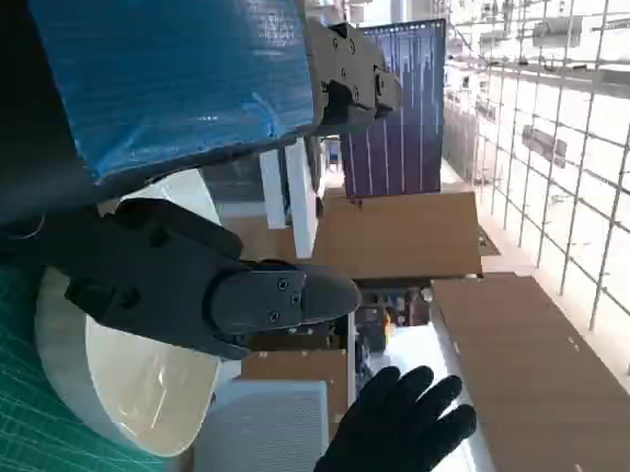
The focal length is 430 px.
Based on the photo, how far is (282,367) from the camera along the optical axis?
7.836ft

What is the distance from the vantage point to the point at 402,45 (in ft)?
4.750

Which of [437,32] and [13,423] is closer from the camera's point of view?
[13,423]

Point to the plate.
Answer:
(109, 400)

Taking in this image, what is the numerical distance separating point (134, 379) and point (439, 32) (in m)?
1.417

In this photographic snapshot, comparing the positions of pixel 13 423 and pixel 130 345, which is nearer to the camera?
pixel 13 423

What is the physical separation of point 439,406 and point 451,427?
20 millimetres

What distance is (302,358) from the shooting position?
2441 millimetres

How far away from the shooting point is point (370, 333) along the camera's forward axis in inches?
106.26

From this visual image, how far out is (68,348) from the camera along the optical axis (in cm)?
24.3

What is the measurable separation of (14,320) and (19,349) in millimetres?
17

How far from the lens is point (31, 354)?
0.258 meters

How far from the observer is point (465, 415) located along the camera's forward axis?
35.0 centimetres

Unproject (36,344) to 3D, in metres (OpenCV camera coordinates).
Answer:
(-0.163, 0.063, 0.254)

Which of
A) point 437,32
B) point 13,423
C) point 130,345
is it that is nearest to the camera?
point 13,423

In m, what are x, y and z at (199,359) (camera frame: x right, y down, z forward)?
(-0.113, 0.122, 0.426)

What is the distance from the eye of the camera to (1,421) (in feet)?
0.765

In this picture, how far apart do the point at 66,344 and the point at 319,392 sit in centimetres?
85.6
